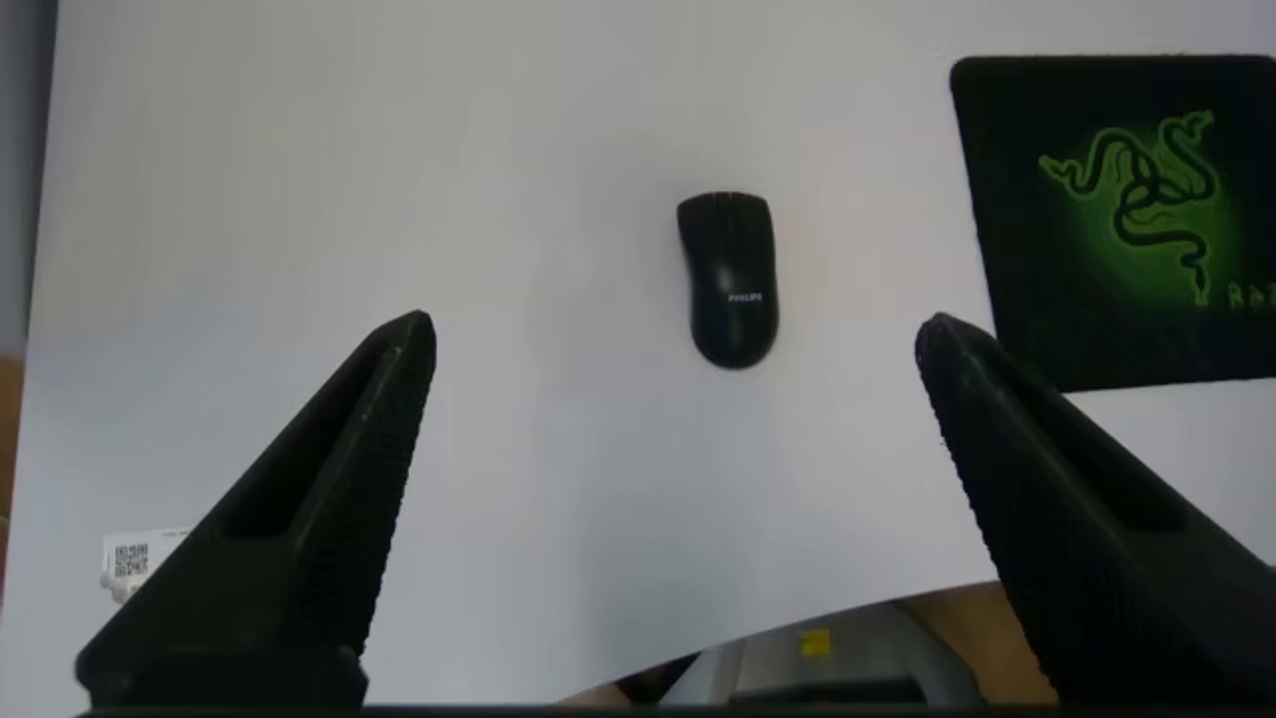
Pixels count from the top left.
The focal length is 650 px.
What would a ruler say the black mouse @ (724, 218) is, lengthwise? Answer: ~10.9 cm
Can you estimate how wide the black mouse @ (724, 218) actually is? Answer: ~4.8 cm
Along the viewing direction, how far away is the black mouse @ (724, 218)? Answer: ~39.2 cm
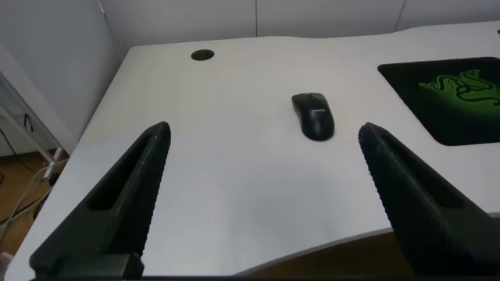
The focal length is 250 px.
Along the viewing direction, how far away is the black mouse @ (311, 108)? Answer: ~42.0 cm
